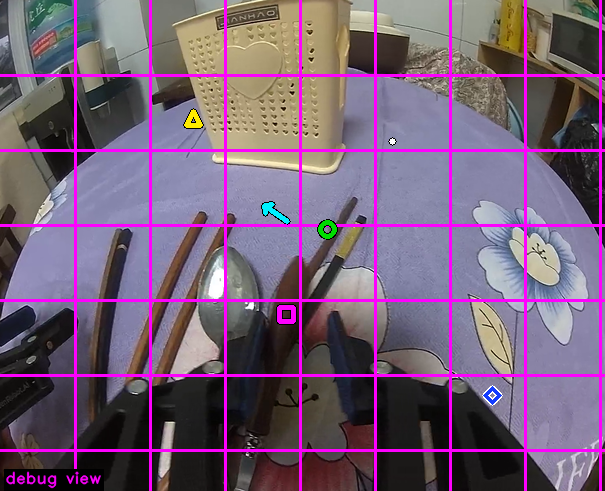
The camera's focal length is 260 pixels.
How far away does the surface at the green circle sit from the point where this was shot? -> About 178 millimeters.
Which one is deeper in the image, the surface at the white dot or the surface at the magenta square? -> The surface at the white dot.
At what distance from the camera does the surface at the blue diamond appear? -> About 94 millimeters.
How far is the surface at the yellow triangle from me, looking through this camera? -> About 350 millimeters.
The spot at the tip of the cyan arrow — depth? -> About 199 millimeters.
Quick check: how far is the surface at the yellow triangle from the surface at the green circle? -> About 320 millimeters.
